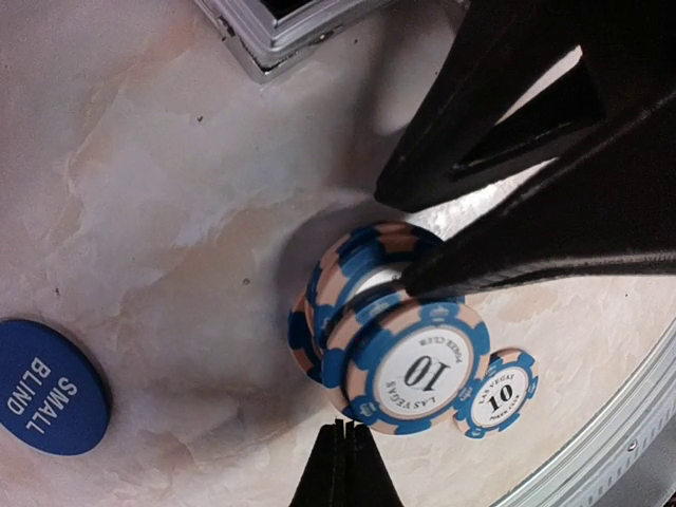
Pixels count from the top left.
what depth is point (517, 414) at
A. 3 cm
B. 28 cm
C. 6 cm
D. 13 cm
D.
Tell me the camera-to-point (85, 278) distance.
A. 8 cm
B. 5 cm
A.
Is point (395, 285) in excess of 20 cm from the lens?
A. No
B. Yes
A.
